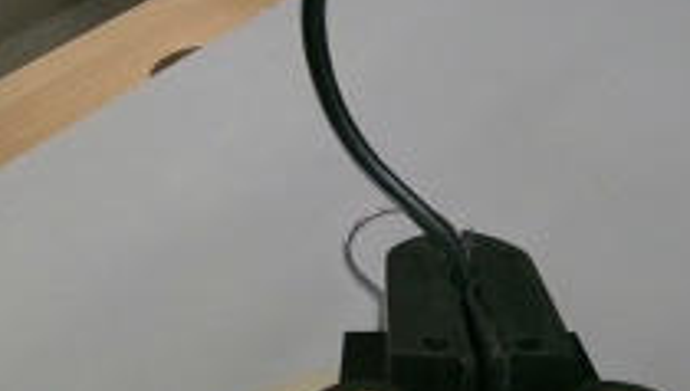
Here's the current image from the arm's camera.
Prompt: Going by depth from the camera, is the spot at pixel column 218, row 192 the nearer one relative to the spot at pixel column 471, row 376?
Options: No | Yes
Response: No

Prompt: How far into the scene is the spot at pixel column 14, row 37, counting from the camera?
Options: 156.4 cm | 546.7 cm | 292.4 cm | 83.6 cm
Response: 156.4 cm

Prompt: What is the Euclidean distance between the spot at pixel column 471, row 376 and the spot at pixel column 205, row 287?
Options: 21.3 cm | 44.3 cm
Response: 21.3 cm

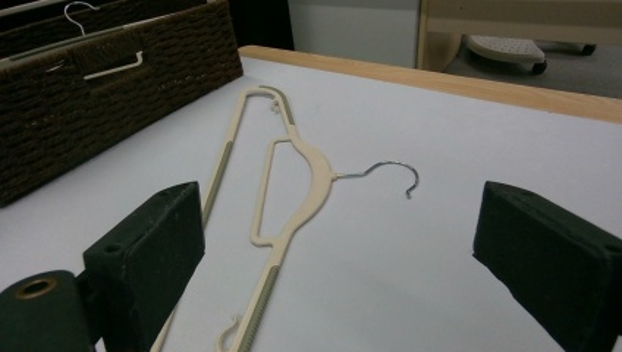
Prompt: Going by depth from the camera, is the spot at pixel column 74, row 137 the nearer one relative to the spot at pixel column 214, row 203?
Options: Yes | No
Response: No

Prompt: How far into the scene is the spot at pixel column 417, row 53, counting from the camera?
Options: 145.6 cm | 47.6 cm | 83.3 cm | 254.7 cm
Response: 145.6 cm

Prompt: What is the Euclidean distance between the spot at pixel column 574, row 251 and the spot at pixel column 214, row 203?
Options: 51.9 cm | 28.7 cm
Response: 28.7 cm

